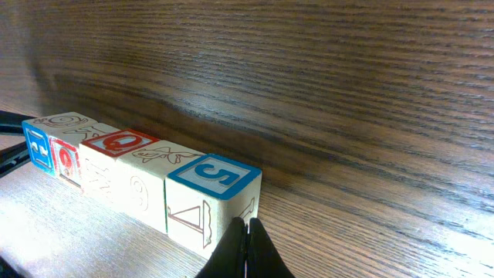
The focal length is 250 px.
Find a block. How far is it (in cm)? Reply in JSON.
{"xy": [213, 185], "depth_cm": 9.6}
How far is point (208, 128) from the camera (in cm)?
11.8
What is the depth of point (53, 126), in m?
0.145
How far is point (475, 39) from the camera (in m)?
0.065
